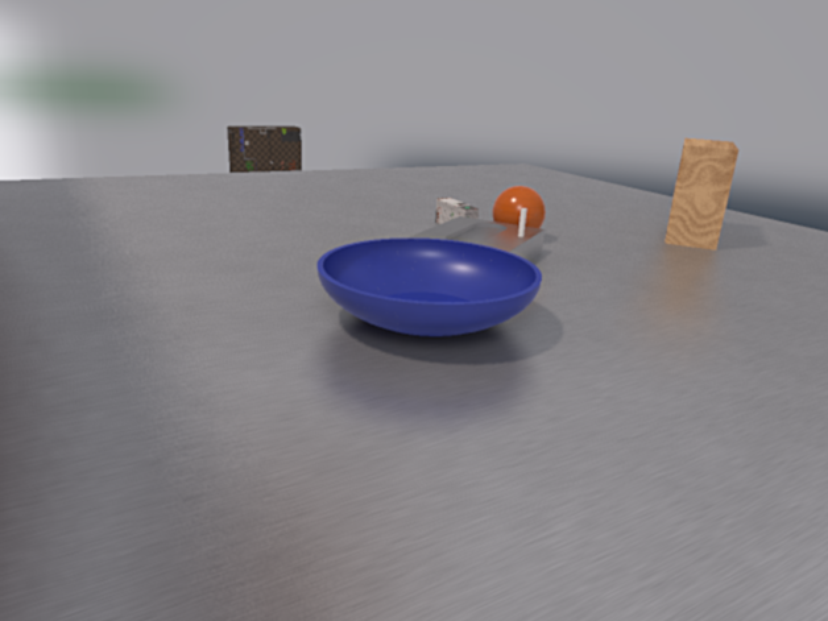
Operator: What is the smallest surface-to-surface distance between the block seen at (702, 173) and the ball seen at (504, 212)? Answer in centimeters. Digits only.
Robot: 16.6
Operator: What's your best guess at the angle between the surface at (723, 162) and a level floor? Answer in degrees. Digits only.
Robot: 90
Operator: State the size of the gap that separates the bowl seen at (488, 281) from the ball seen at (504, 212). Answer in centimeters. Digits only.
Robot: 19.5
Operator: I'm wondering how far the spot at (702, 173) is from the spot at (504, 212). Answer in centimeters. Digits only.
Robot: 25.4
